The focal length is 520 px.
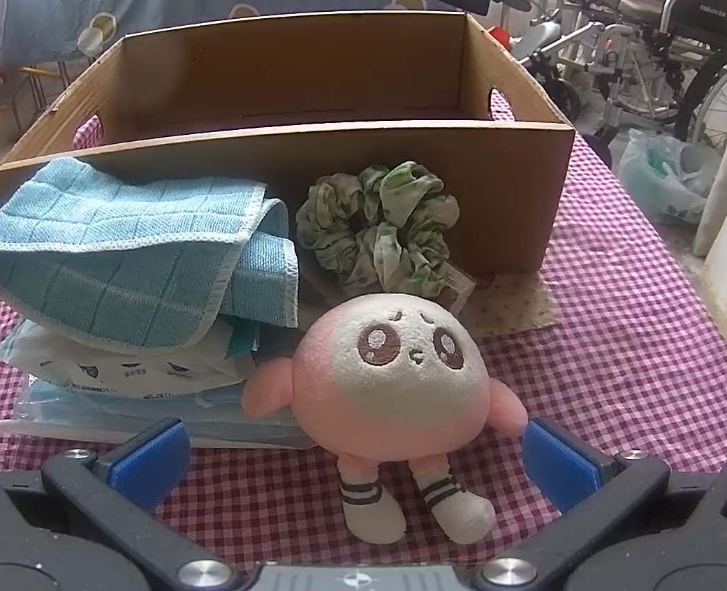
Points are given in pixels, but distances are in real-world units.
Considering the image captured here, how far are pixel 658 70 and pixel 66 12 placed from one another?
1892mm

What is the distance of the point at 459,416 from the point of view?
21.8 cm

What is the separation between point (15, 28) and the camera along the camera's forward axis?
57.16 inches

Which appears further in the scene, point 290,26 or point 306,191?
point 290,26

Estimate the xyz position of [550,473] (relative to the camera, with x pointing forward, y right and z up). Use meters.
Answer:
(0.121, 0.047, -0.045)

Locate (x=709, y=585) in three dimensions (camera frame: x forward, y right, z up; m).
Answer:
(0.046, 0.042, -0.035)

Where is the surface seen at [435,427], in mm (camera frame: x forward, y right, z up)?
(215, 30, -56)

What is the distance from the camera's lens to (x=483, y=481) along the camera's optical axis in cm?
24.4

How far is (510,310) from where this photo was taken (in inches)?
12.84

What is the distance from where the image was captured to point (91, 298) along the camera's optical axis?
0.202 meters

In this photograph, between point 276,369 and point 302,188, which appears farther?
point 302,188

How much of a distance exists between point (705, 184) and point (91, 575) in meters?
1.350

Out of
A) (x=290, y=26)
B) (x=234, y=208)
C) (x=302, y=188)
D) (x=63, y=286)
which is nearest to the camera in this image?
(x=63, y=286)

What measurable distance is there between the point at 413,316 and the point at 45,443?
220 millimetres

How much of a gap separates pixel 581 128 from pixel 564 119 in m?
1.381

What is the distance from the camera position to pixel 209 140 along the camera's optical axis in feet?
0.862

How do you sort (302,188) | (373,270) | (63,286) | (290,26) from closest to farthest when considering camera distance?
(63,286)
(373,270)
(302,188)
(290,26)

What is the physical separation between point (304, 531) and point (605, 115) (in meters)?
1.191

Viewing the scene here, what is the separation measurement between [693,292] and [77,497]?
0.401m

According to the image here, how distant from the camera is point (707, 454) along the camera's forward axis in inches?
9.66

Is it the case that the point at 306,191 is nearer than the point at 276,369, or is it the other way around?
the point at 276,369

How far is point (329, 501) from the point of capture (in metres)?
0.239

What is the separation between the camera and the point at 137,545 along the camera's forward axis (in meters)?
0.060
